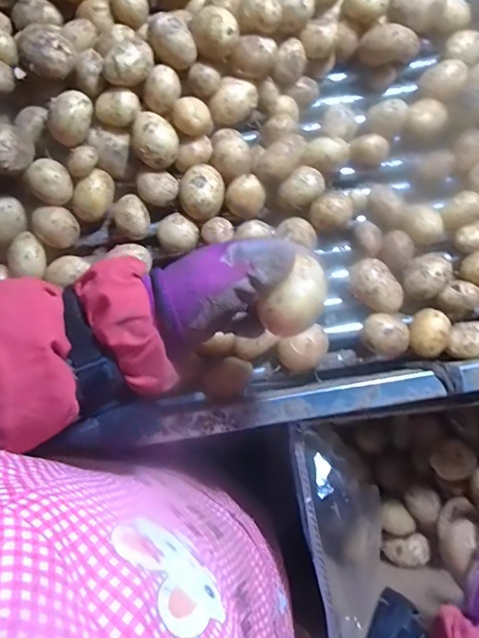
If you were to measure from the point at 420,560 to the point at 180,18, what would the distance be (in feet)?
2.48

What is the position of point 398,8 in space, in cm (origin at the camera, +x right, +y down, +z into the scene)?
(18.6, -36.5, 50.6)

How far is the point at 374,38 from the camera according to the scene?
48.8cm

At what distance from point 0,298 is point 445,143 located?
1.630 ft

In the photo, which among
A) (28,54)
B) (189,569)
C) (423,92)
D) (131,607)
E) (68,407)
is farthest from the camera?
(423,92)

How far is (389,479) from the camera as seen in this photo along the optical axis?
27.84 inches

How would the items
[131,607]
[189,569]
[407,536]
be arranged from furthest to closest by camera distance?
1. [407,536]
2. [189,569]
3. [131,607]

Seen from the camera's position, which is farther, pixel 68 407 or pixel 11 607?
pixel 68 407

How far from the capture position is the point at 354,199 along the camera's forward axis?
514mm

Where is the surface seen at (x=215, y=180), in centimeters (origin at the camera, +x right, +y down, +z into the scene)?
(-2.7, -15.5, 49.3)

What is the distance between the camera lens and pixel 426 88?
523 millimetres

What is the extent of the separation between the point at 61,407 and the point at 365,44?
499mm

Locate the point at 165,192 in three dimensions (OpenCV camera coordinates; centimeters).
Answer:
(-8.3, -14.4, 50.2)

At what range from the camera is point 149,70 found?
0.47 m

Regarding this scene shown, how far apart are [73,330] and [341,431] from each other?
52.1 cm

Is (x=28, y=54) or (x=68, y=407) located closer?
(x=68, y=407)

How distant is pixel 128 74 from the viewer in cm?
45.2

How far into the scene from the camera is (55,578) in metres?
0.18

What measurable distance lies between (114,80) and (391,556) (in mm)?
710

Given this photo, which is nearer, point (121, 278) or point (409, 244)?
point (121, 278)

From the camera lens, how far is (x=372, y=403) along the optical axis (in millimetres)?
459

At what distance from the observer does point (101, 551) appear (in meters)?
0.21

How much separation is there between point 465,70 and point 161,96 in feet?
1.17
